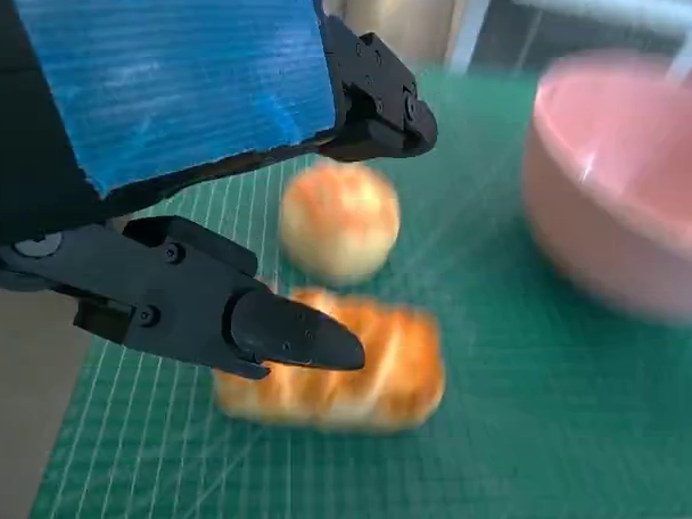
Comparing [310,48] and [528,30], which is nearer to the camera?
[310,48]

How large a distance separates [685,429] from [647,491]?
4.9 cm

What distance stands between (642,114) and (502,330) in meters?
0.195

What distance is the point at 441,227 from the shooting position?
1.043ft

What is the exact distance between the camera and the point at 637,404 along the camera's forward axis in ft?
0.807

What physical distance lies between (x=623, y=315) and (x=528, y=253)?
2.76 inches

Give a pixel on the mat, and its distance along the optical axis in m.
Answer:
[324, 468], 0.204 m

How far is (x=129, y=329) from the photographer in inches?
2.99

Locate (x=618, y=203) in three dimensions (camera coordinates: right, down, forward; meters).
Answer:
(0.125, -0.026, 0.203)

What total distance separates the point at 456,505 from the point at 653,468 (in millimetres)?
108

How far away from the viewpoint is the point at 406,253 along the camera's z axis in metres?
0.298

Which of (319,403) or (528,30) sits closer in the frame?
(319,403)

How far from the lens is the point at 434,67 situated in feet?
1.542

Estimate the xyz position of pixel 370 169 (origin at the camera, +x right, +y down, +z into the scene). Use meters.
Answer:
(0.019, -0.071, 0.349)

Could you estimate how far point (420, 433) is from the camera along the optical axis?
221mm

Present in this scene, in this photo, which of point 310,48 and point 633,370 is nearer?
point 310,48

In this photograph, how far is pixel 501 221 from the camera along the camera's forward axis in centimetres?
32.9

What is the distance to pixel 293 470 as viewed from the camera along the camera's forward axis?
20.1cm
